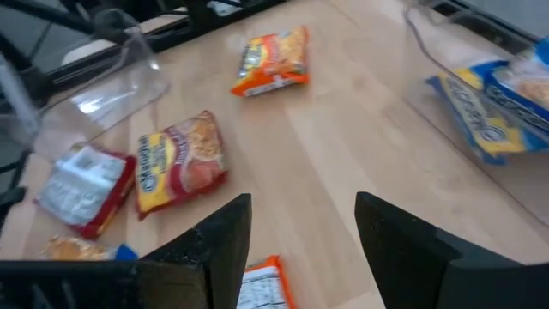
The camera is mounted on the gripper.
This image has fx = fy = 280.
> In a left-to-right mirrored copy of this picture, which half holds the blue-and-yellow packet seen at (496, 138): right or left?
left
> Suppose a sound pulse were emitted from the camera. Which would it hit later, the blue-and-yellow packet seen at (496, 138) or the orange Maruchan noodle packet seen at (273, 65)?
the orange Maruchan noodle packet
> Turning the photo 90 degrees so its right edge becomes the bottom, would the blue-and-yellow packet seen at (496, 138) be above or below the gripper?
below
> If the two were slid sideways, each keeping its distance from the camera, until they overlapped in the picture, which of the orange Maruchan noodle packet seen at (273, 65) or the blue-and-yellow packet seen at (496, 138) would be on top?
the blue-and-yellow packet
